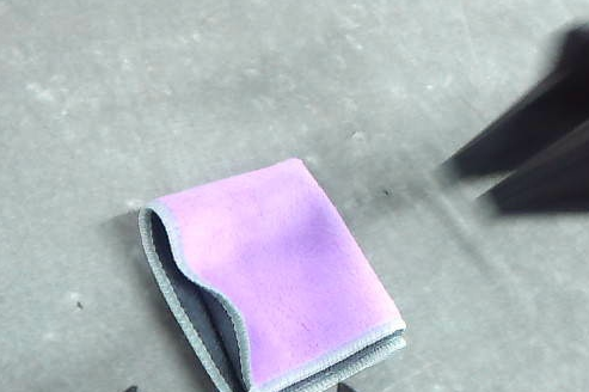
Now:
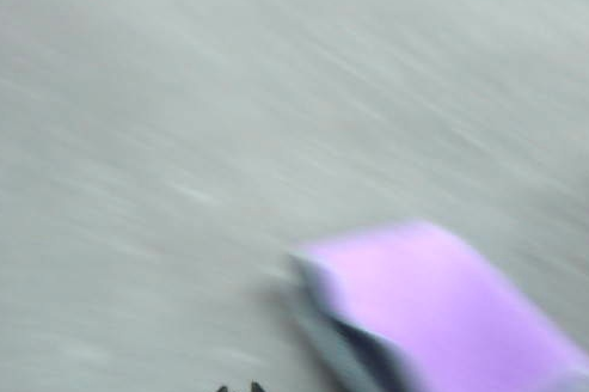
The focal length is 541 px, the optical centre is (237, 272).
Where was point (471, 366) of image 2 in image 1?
[299, 316]
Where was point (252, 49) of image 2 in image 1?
out of view
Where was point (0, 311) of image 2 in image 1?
out of view
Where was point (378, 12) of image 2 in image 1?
out of view
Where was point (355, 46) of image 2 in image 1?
out of view
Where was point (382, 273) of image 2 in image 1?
[234, 215]
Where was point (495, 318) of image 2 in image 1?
[331, 266]
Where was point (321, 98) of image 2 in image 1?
out of view
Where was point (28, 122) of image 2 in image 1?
out of view
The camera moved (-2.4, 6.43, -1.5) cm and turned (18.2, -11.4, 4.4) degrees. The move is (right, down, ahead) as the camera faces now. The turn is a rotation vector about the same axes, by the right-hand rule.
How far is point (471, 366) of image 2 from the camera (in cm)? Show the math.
In image 1: (299, 316)
Lens distortion: small
Without the rotation = (299, 316) rotated by (-18.2, 11.4, -4.4) degrees = (434, 497)
Disparity in y = 497 − 366 = 131 px
Pixels from centre = 497 − 272 = 225 px
Depth = (focal length × move down − pixels from centre × move ahead) / disparity = (541 × 6.43 − 225 × (-1.5)) / 131 = (3478.63 − (-337.5)) / 131 = 3816.13 / 131 = 29.1 cm
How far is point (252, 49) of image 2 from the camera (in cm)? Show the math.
In image 1: out of view, so can't triangulate
Depth ≈ 57.8 cm
